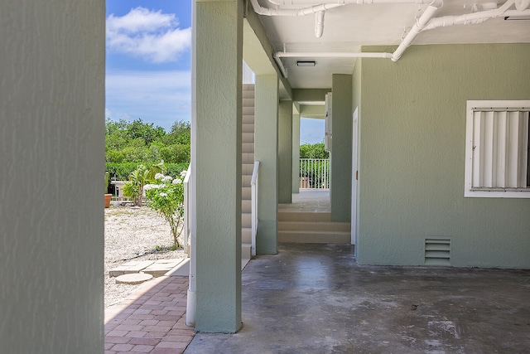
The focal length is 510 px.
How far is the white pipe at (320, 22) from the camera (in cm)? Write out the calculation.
Opposite edges: (320, 10), (318, 38)
Real size ≈ 25.3 cm
Size in the image = √((320 − 318)² + (38 − 10)²) = 28 px
Distance = focal length × real size / size in the image = 510 × 25.3 / 28 = 460.8 cm
